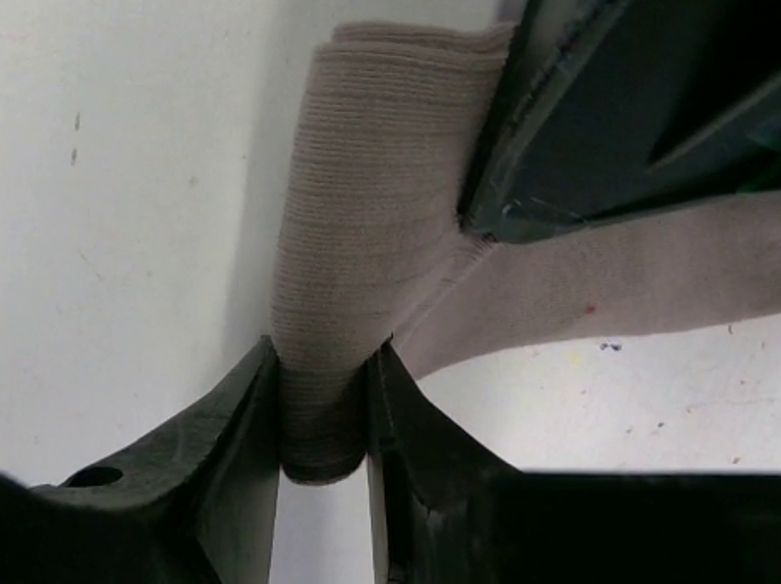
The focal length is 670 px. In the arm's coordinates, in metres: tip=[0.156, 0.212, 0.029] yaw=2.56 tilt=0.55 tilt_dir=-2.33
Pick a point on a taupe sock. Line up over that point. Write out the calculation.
Taupe sock: at (376, 264)
Spot straight below the gripper: (323, 353)
Gap right in the picture ~ 0.008 m
Gap up in the picture ~ 0.028 m
Picture right, in the arm's axes = (cos(yaw), sin(yaw)) = (cos(2.56), sin(2.56)) = (-0.836, 0.549)
Picture up, in the arm's axes = (-sin(yaw), cos(yaw)) = (-0.549, -0.836)
Move = gap right * picture right + gap up * picture up = 0.008 * (-0.836, 0.549) + 0.028 * (-0.549, -0.836) = (-0.022, -0.019) m
Target = tip + move = (0.156, 0.212) + (-0.022, -0.019) = (0.134, 0.193) m
Length of the move = sqrt((-0.022)**2 + (-0.019)**2) = 0.029 m
Lined up to begin with (within 0.02 m)? 0.029 >= 0.02, so no
